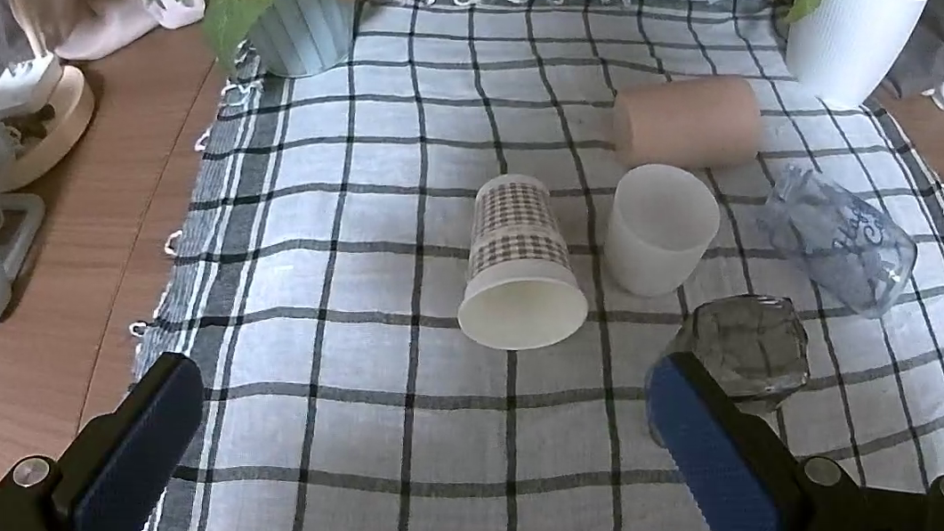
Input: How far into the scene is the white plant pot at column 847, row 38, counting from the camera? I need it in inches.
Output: 15.2 in, roughly.
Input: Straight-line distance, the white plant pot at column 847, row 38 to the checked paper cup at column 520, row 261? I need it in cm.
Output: Somewhere around 40.6 cm.
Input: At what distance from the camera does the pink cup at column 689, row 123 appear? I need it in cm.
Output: About 36.5 cm from the camera.
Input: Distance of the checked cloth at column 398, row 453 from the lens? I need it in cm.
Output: Its depth is about 28.7 cm.
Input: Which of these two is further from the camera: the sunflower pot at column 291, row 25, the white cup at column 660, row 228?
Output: The sunflower pot, by depth.
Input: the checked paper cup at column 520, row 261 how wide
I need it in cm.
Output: About 5.9 cm, judging by the image.
